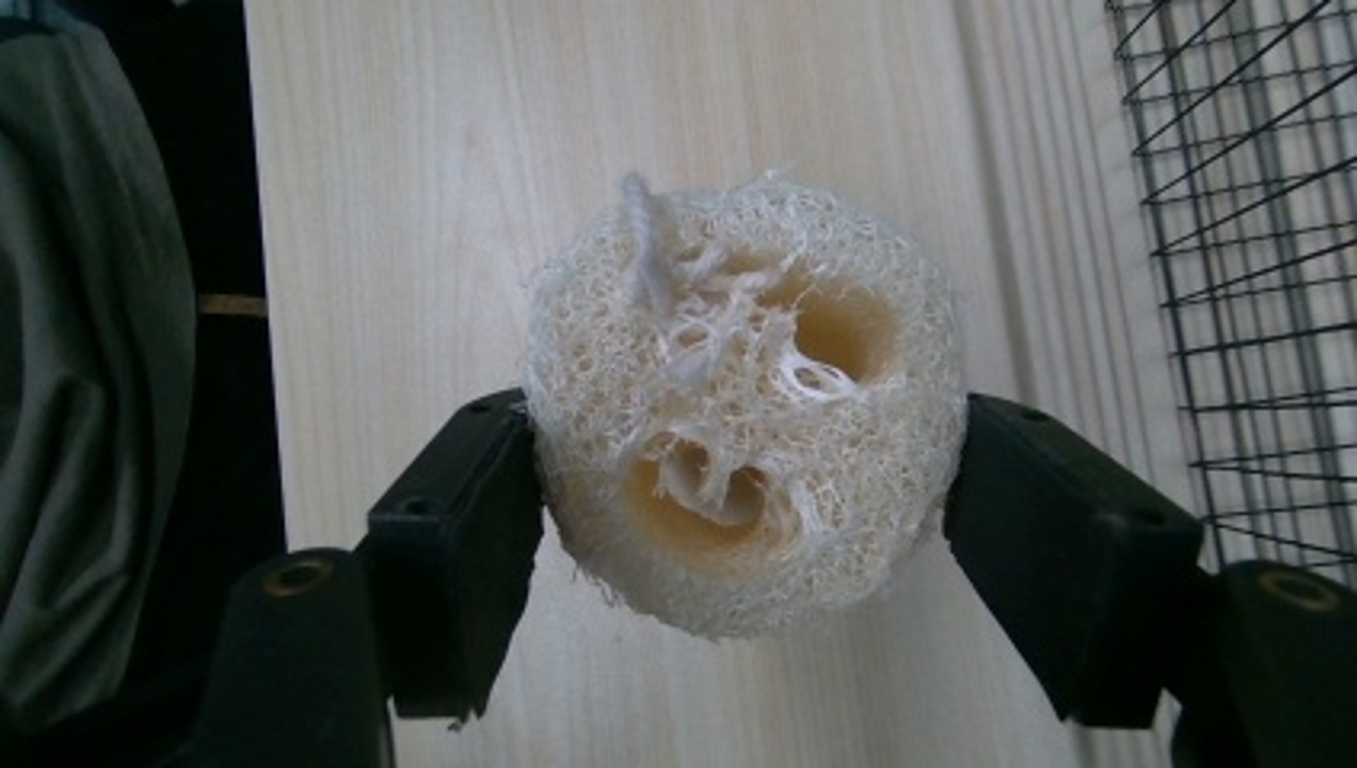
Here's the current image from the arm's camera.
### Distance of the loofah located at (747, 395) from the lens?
around 7.4 centimeters

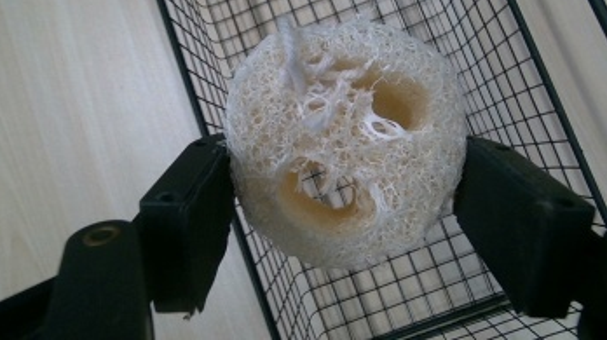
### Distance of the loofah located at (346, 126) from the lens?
around 7.5 centimeters

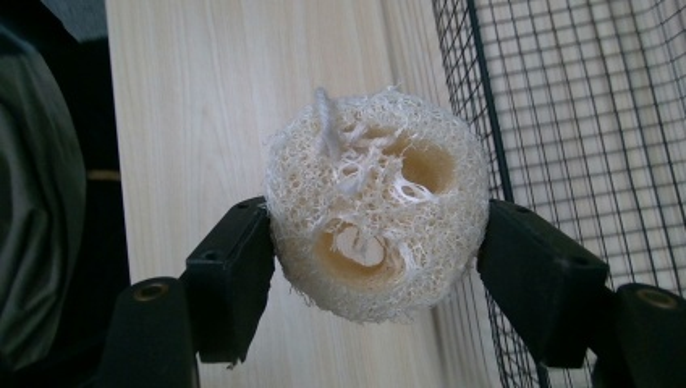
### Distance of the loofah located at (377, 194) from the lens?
around 7.4 centimeters

